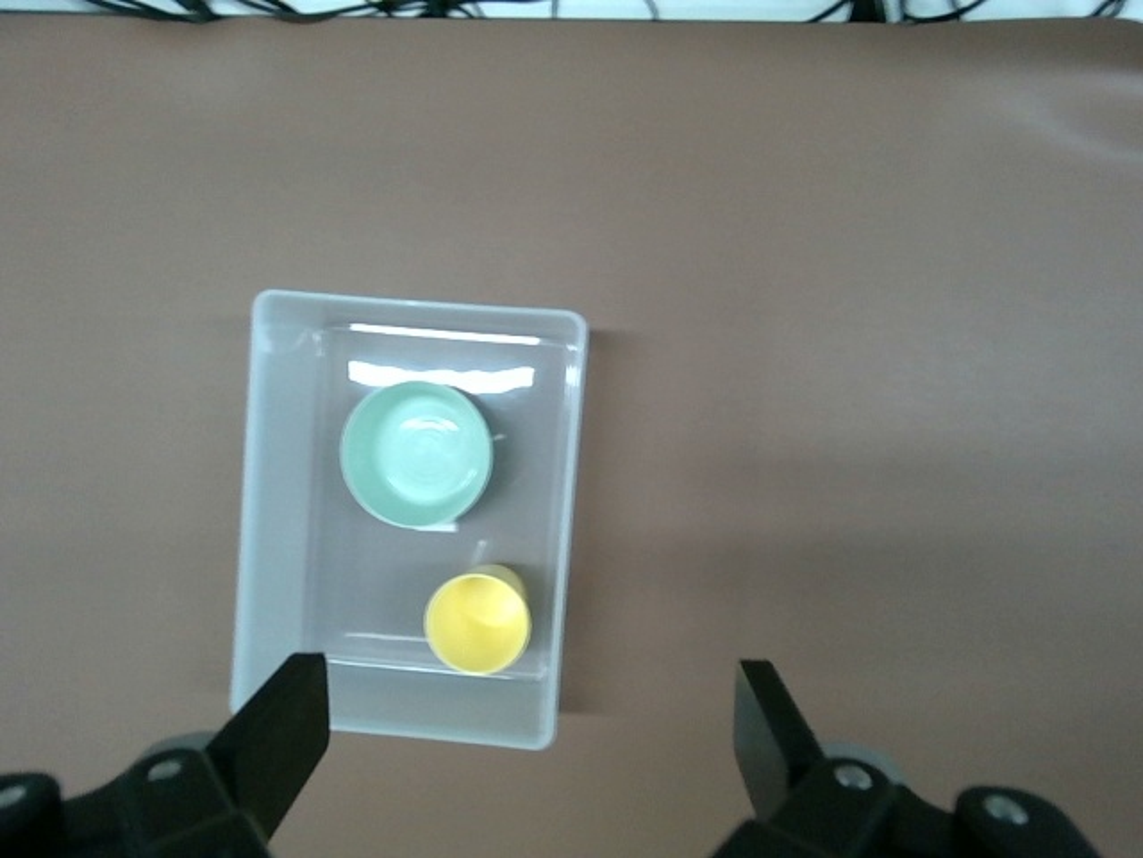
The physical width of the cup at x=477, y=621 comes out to 0.081 m.
